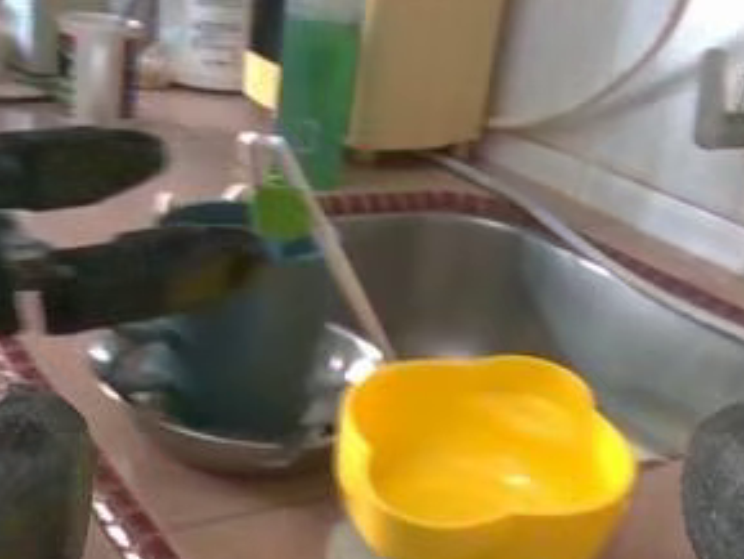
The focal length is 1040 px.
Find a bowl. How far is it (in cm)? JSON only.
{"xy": [482, 470], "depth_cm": 42.6}
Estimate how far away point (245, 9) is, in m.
1.126
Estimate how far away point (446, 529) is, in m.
0.322
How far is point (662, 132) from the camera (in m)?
0.855
